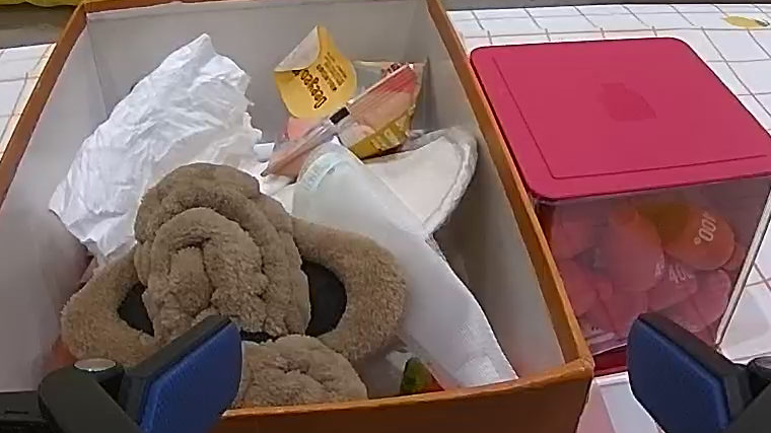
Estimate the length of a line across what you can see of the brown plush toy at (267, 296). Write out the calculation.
True size ≈ 10.4 cm
Opposite edges: (126, 254), (394, 335)
Size in the image = √((394 - 126)² + (335 - 254)²) = 280 px
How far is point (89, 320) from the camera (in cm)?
26.5
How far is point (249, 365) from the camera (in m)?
0.23
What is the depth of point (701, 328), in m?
0.35
